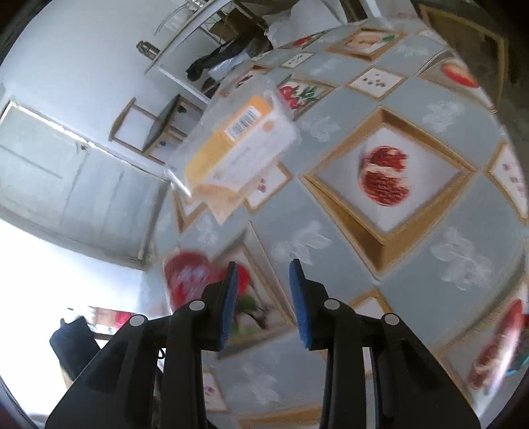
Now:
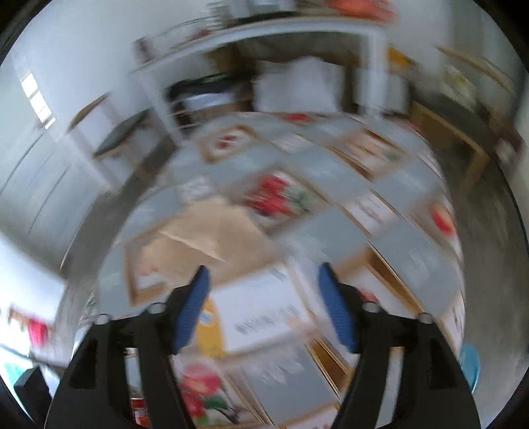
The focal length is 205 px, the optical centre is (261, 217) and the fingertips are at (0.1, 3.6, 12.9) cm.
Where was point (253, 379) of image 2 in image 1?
[279, 265]
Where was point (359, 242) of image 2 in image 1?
[370, 107]
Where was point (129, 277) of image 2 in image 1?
[177, 212]
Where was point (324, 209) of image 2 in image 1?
[330, 92]
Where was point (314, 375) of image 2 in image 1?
[343, 250]
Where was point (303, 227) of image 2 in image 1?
[313, 111]
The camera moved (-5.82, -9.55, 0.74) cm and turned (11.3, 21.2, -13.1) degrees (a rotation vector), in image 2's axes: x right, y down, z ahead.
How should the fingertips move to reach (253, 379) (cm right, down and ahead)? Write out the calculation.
Same point in image 1: (279, 265)
Lens distortion: large, but it has little effect on this depth
Corrected for the turn = (279, 265) rotated by (-11.3, -21.2, 13.1) degrees = (182, 308)
Parallax in x = 182 - 253 = -71 px
Pixels from centre = 182 - 261 = -79 px
Depth = (focal length * move right - pixels from centre * move ahead) / parallax = (205 * (-5.82) - (-79) * 0.74) / (-71) = (-1193.1 - (-58.46)) / (-71) = -1134.64 / (-71) = 16.0 cm
Right of the camera ~ -0.8 cm
Down from the camera ~ 16.7 cm
From the fingertips = (right, down, depth) - fingertips = (-0.8, 16.7, 16.0) - (0.1, 3.6, 12.9) = (-0.9, 13.1, 3.1) cm
If I closed now, would that point be between the fingertips? no
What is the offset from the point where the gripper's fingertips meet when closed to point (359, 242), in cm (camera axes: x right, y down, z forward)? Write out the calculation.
Same point in image 1: (370, 107)
Lens distortion: too large to triangulate
Depth ~ 23.7 cm
Right of the camera ~ 12.5 cm
Down from the camera ~ 3.2 cm
From the fingertips = (right, down, depth) - fingertips = (12.5, 3.2, 23.7) - (0.1, 3.6, 12.9) = (12.4, -0.4, 10.8) cm
If I closed now, would that point be between the fingertips? no
